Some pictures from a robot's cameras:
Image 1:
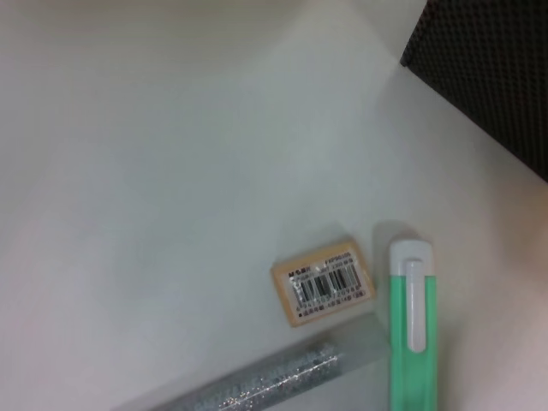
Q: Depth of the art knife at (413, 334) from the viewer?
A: 17.4 centimetres.
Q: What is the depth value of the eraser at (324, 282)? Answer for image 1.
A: 17.7 centimetres.
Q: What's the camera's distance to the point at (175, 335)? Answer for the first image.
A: 19.1 centimetres.
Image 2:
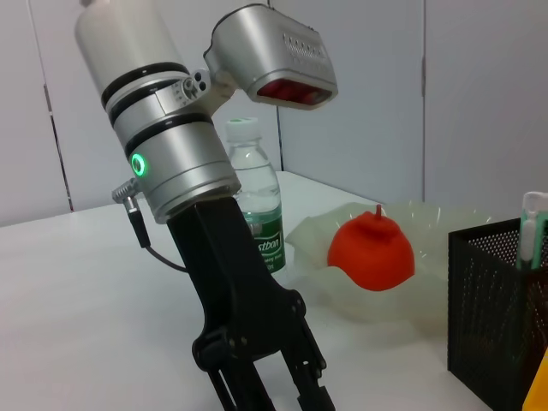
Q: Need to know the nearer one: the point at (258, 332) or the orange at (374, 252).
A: The point at (258, 332).
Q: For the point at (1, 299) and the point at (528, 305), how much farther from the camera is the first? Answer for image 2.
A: 27.6 centimetres.
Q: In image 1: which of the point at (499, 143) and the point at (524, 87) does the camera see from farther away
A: The point at (499, 143).
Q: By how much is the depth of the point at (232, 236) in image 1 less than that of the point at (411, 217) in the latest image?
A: 39.9 centimetres.
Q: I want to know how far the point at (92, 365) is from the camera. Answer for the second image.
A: 43.8 centimetres.
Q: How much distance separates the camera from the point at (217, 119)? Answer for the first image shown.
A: 19.5 centimetres.
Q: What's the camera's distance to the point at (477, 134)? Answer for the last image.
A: 59.6 centimetres.
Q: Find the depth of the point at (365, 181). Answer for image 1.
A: 18.9 centimetres.
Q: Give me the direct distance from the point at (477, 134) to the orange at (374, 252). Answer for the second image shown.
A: 20.8 centimetres.
